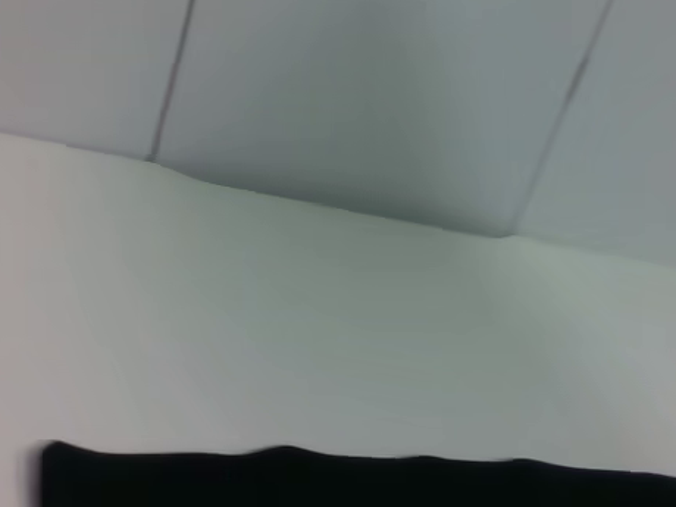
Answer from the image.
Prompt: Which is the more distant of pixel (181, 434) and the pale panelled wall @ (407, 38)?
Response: The pale panelled wall @ (407, 38).

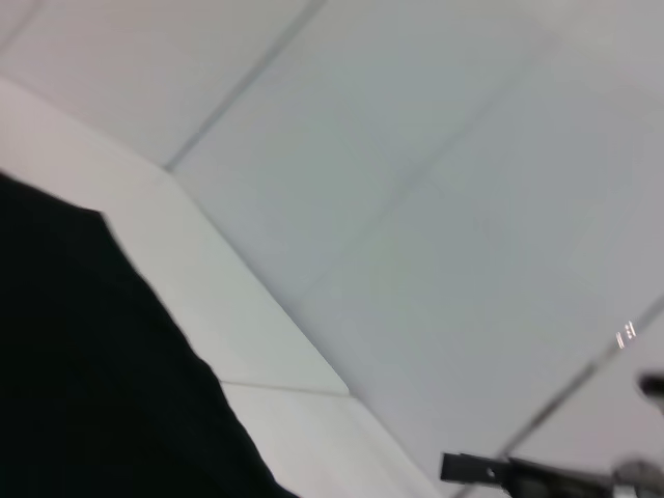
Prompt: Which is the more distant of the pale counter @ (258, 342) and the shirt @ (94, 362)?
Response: The pale counter.

